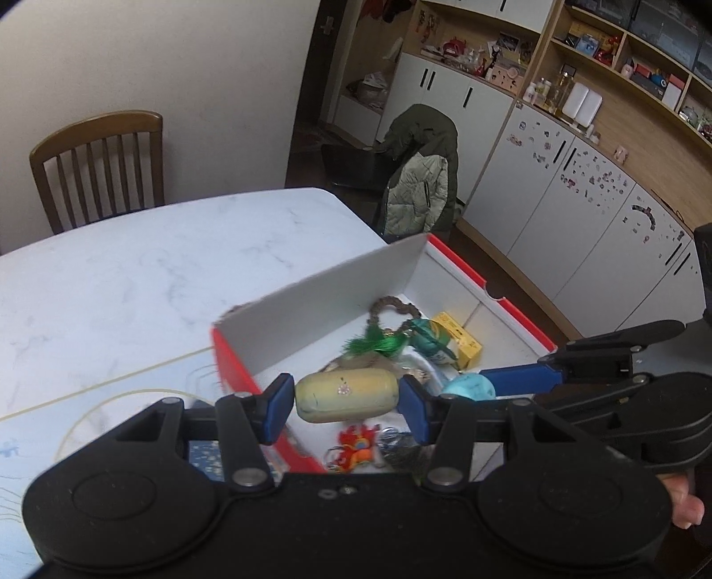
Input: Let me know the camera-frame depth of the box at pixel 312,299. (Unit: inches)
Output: approximately 12.5 inches
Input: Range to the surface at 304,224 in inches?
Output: approximately 20.6 inches
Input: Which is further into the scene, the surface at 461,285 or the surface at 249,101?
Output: the surface at 249,101
